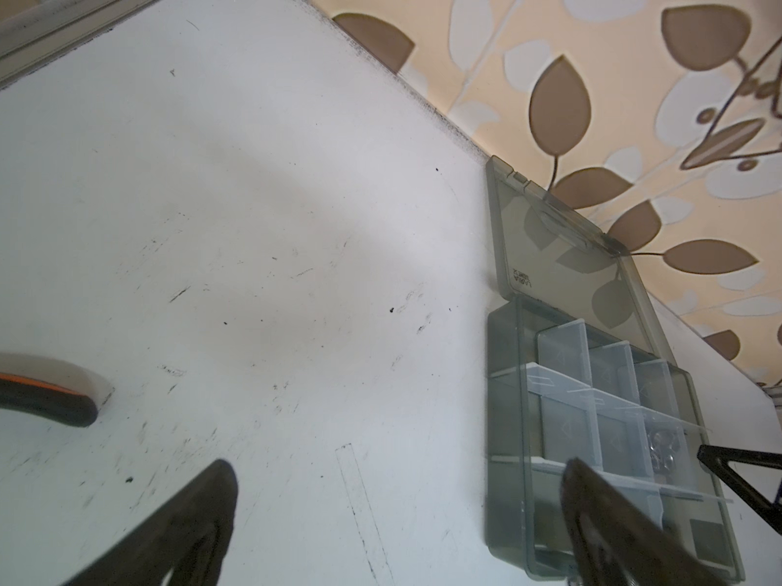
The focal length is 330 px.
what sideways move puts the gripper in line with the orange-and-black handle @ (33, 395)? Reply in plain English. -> For the orange-and-black handle @ (33, 395): 0.17 metres left.
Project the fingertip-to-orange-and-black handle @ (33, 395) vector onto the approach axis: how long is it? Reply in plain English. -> Roughly 0.05 metres ahead of the tips.
